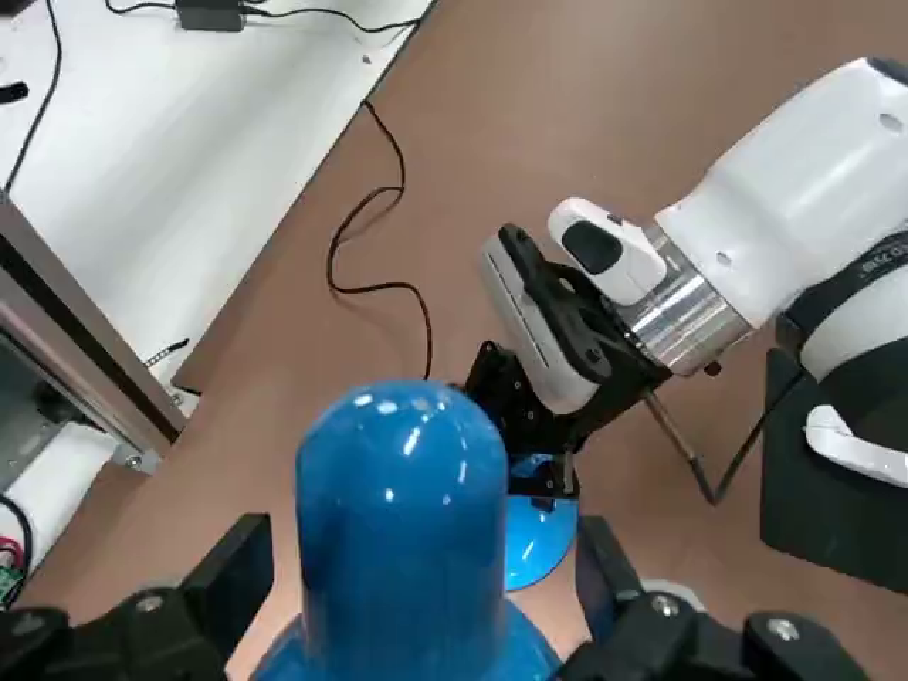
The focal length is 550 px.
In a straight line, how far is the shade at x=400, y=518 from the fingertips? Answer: I'd put it at 0.040 metres.
